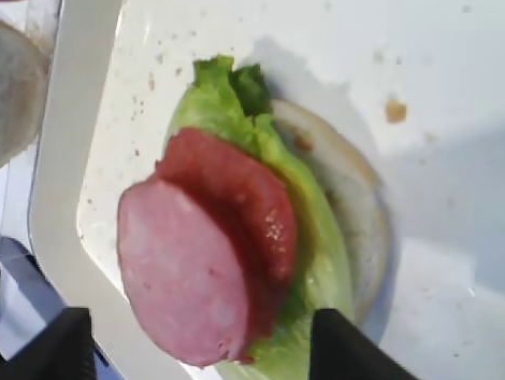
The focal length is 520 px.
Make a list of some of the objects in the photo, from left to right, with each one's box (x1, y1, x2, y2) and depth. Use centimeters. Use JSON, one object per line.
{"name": "pink ham slice", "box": [117, 177, 259, 367], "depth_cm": 16.9}
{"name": "red tomato slice", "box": [156, 128, 297, 297], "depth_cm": 15.8}
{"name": "round bread slice", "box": [272, 99, 398, 325], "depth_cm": 15.9}

